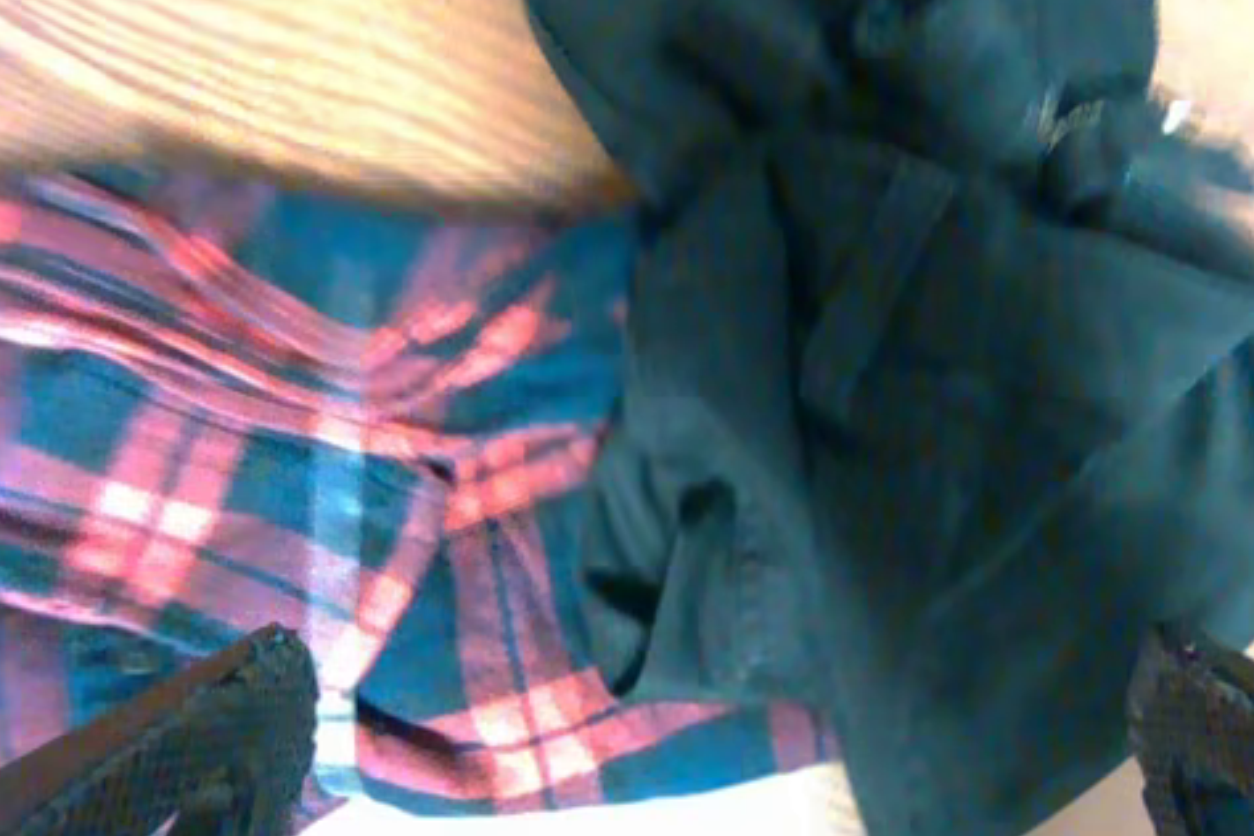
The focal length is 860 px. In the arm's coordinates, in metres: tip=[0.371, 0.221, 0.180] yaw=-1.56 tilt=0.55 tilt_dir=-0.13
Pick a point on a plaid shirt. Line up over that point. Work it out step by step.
Plaid shirt: at (236, 395)
Spot straight below the gripper: (655, 539)
Gap right in the image ≈ -0.109 m
Gap up in the image ≈ 0.036 m
Image right, in the arm's axes = (cos(yaw), sin(yaw)) = (cos(-1.56), sin(-1.56)) = (0.011, -1.000)
Image up, in the arm's axes = (-sin(yaw), cos(yaw)) = (1.000, 0.011)
Move = gap right * image right + gap up * image up = -0.109 * (0.011, -1.000) + 0.036 * (1.000, 0.011) = (0.035, 0.109) m
Goal = tip + move = (0.371, 0.221) + (0.035, 0.109) = (0.406, 0.330) m
Length of the move = sqrt(0.035^2 + 0.109^2) = 0.114 m
Lined up already (within 0.02 m)? 0.114 >= 0.02, so no
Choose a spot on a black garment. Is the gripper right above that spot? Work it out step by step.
Black garment: at (1011, 429)
Spot straight below the gripper: (655, 539)
Gap right in the image ≈ 0.079 m
Gap up in the image ≈ 0.029 m
Image right, in the arm's axes = (cos(yaw), sin(yaw)) = (cos(-1.56), sin(-1.56)) = (0.011, -1.000)
Image up, in the arm's axes = (-sin(yaw), cos(yaw)) = (1.000, 0.011)
Move = gap right * image right + gap up * image up = 0.079 * (0.011, -1.000) + 0.029 * (1.000, 0.011) = (0.030, -0.079) m
Goal = tip + move = (0.371, 0.221) + (0.030, -0.079) = (0.401, 0.142) m
Length of the move = sqrt(0.030^2 + (-0.079)^2) = 0.085 m
Lined up (within 0.02 m)? 0.085 >= 0.02, so no
